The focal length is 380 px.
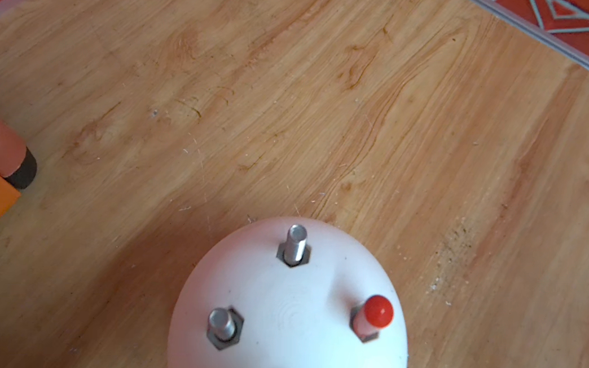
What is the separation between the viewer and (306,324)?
0.519 ft

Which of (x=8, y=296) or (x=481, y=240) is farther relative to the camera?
(x=481, y=240)

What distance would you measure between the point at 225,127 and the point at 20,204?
0.521 ft

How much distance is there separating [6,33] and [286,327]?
0.360 metres

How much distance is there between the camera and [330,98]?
1.126 ft

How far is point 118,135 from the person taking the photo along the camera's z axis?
0.309m

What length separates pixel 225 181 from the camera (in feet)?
0.981

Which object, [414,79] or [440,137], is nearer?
[440,137]

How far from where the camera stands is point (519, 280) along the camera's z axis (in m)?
0.284

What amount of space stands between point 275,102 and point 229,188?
0.087m

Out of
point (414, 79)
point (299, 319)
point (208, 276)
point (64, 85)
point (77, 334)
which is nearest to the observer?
point (299, 319)

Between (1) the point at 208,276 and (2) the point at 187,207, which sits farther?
(2) the point at 187,207

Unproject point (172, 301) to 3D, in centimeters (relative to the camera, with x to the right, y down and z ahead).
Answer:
(-8.2, 7.5, 25.7)

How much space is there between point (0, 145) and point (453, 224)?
12.65 inches

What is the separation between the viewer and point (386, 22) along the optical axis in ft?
1.282

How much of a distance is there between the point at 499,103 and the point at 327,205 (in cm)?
19.9

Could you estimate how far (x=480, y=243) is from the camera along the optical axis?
0.294 meters

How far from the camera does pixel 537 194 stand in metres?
0.318

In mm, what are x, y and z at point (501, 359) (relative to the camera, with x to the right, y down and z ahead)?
(145, 115, 258)

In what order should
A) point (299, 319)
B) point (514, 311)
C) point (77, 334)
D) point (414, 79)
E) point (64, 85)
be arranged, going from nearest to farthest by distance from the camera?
point (299, 319)
point (77, 334)
point (514, 311)
point (64, 85)
point (414, 79)

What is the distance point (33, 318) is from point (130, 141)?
13.5 centimetres

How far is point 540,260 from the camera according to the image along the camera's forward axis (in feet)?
0.960

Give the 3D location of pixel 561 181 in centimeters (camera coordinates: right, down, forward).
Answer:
(23.3, -0.1, 32.5)
